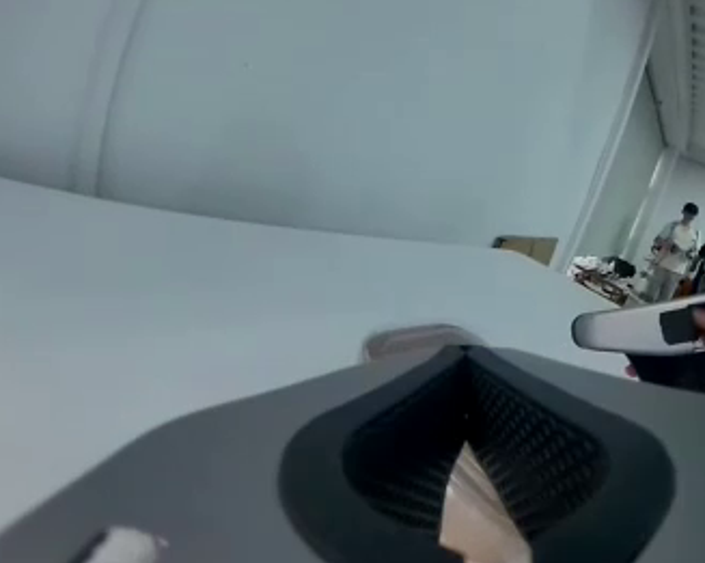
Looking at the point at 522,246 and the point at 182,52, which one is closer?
the point at 182,52

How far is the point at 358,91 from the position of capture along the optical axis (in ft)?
1.749

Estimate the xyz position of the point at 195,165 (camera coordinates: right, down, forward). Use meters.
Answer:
(-0.247, -0.161, 0.483)

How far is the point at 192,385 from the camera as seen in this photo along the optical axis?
0.835ft

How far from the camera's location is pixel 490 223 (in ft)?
3.267

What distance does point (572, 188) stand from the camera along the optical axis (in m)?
1.274

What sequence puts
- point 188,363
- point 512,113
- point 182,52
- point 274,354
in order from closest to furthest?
1. point 188,363
2. point 274,354
3. point 182,52
4. point 512,113

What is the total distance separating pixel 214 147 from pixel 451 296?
1.398 feet

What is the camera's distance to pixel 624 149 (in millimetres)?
2062

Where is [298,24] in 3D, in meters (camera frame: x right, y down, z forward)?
(-0.112, -0.383, 0.420)

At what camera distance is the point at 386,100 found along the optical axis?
568 mm

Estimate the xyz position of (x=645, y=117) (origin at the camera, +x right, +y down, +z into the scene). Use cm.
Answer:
(288.9, -152.5, 207.6)

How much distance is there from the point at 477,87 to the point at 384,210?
0.386m

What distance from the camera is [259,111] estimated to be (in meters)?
0.479

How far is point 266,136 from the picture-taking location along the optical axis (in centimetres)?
50.9

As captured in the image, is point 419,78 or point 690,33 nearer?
point 419,78

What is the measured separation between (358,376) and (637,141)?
12.137 feet

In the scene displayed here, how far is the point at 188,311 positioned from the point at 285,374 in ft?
0.348

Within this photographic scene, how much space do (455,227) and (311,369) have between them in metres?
0.717

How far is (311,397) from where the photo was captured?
0.085 m

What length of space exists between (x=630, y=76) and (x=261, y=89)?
193.7cm

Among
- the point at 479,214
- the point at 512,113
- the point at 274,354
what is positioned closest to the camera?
the point at 274,354
